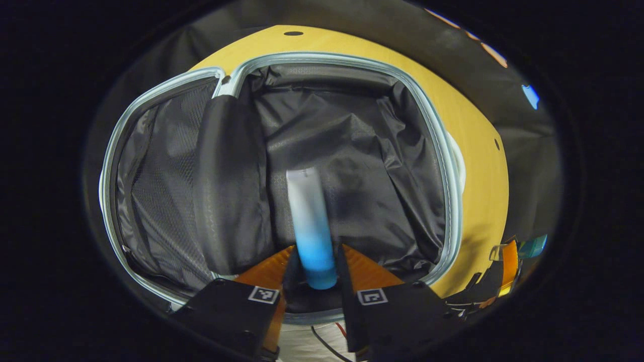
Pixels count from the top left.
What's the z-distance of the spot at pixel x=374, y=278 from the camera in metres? 0.082 m
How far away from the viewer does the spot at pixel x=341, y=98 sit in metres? 0.189 m
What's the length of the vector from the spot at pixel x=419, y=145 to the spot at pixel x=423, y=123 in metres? 0.032 m
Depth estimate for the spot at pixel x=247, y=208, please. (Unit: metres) 0.113 m
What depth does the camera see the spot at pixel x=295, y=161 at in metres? 0.165 m
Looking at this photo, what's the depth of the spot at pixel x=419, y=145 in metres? 0.165 m
